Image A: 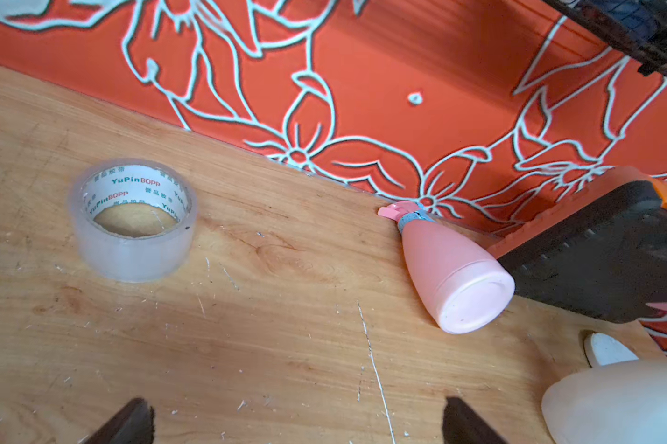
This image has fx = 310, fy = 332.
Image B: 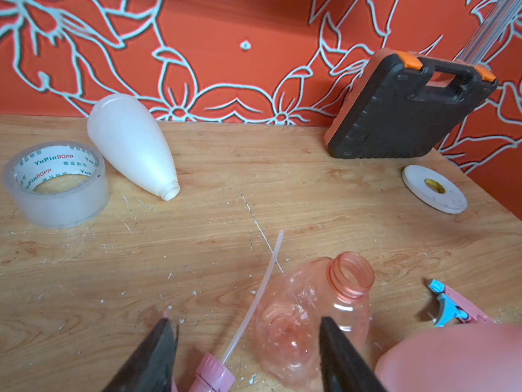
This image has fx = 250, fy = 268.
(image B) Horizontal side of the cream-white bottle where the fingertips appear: right
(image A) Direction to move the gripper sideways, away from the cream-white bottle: left.
